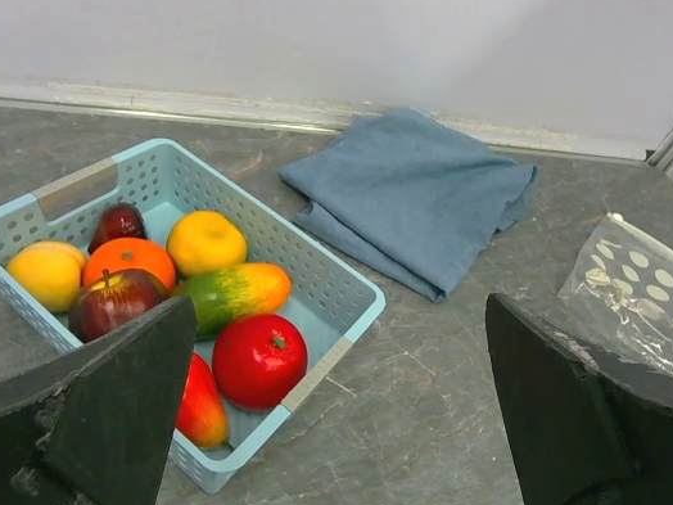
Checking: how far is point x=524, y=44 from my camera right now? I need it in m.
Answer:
0.739
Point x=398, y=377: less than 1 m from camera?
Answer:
yes
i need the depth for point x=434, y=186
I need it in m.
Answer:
0.668
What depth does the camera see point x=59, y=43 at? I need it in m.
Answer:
0.623
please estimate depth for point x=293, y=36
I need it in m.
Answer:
0.670
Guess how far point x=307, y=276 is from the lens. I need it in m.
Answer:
0.492
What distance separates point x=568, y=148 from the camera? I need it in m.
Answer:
0.879
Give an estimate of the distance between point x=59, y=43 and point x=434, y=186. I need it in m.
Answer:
0.512
